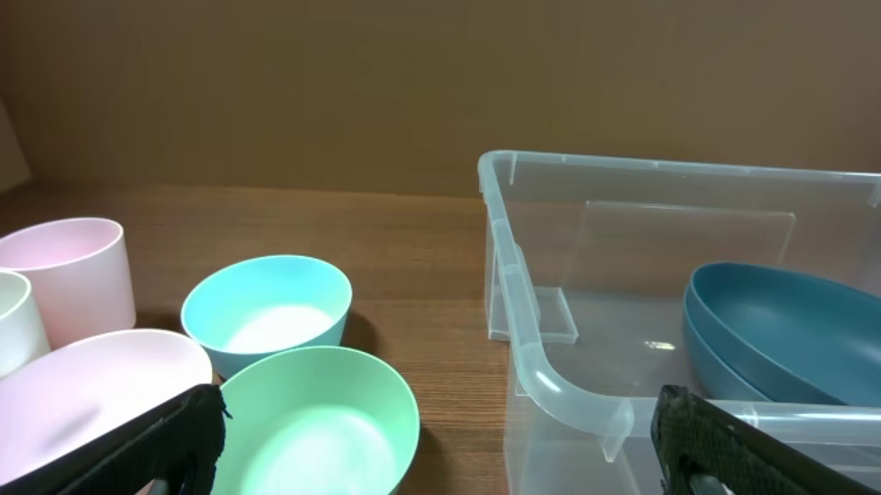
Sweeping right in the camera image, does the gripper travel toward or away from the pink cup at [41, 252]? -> Away from
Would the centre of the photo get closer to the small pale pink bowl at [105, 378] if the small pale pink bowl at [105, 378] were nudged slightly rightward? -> Yes
